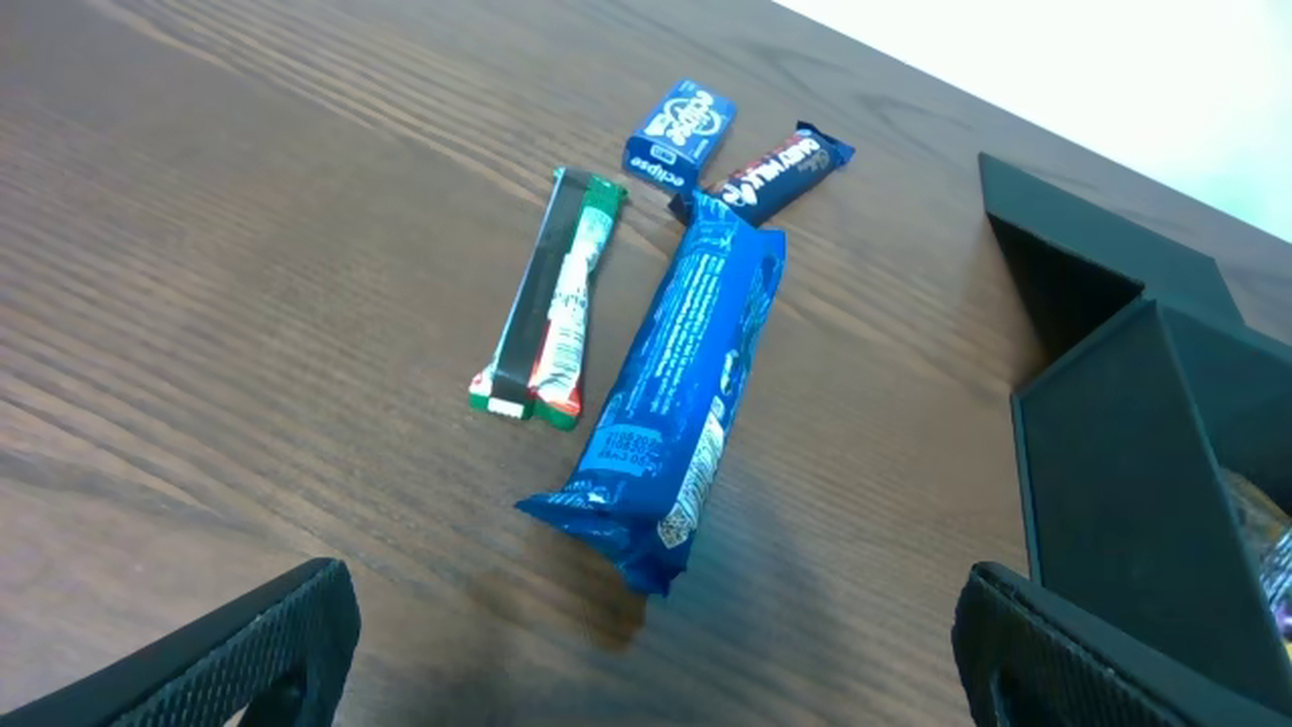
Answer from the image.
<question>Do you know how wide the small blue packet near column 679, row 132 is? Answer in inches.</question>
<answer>Best guess: 1.5 inches.</answer>
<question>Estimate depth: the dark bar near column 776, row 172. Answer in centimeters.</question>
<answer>Roughly 34.9 centimeters.</answer>
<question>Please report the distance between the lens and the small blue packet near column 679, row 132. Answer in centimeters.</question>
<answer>It's roughly 33.8 centimeters from the lens.</answer>
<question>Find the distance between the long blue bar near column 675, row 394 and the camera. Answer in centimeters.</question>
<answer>Its depth is about 20.9 centimeters.</answer>
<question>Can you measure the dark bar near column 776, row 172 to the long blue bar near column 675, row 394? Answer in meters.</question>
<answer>About 0.188 meters apart.</answer>
